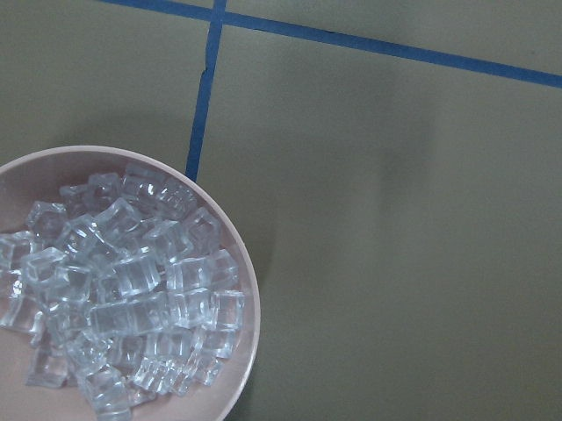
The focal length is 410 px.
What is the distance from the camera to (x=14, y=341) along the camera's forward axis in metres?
0.29

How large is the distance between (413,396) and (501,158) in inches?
8.59

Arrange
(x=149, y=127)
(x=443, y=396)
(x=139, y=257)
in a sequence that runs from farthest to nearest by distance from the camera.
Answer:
1. (x=443, y=396)
2. (x=149, y=127)
3. (x=139, y=257)

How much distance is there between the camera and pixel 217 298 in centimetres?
29.1

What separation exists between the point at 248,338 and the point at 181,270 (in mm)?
67

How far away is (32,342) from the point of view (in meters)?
0.29

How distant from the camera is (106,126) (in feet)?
1.08

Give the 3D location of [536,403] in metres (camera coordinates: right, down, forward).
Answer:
(0.225, 0.172, 0.357)

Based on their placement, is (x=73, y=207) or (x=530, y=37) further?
(x=530, y=37)

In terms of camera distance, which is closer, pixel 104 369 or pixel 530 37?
pixel 104 369

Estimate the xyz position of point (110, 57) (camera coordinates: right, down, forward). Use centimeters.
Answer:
(-13.8, -12.2, 32.7)

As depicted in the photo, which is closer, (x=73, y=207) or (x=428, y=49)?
(x=73, y=207)

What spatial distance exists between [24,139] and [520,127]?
41.1cm

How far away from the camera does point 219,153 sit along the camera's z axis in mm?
334

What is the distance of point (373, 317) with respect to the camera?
13.66 inches

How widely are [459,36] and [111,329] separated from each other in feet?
1.17

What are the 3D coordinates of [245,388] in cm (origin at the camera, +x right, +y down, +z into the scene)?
(-3.1, 15.3, 34.4)

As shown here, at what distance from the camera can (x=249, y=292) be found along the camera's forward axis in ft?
0.83

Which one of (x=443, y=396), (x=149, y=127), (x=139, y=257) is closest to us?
(x=139, y=257)

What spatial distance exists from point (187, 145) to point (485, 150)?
0.819 ft

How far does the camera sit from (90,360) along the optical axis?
291 millimetres

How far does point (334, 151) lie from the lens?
33.8cm

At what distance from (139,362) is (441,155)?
28.9 centimetres
